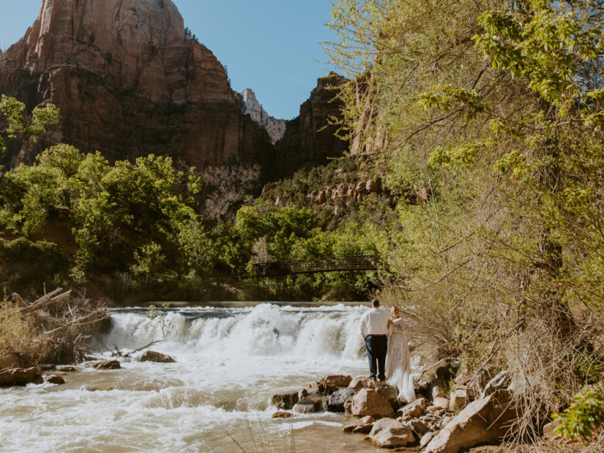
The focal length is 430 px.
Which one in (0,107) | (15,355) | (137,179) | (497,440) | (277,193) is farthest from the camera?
(277,193)

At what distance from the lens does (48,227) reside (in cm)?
2888

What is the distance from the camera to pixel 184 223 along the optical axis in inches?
1251

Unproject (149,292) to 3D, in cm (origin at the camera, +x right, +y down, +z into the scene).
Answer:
(-927, 400, 2630)

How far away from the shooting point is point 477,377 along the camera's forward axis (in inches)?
244

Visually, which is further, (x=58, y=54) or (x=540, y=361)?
(x=58, y=54)

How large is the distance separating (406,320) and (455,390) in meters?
2.82

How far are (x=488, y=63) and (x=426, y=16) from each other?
0.98 m

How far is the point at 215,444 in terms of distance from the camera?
6.21 metres

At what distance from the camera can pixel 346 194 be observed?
60608 millimetres

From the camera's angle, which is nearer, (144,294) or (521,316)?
(521,316)

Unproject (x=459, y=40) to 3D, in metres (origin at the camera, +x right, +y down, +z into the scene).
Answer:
(2.01, -2.37, 5.37)

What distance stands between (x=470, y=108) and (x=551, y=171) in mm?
1554

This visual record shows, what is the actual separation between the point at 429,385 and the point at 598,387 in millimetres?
4159

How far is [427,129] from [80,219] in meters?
27.9

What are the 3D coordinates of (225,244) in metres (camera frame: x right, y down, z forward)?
(-6.09, 1.44, 34.40)

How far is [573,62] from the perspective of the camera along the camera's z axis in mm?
3947

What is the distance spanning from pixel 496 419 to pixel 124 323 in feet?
49.3

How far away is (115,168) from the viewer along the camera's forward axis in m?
31.2

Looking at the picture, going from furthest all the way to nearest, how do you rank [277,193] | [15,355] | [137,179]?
[277,193] → [137,179] → [15,355]

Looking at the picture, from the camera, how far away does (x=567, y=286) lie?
3.99 metres

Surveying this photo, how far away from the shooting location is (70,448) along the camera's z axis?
6.12 meters

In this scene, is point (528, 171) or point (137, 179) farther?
point (137, 179)
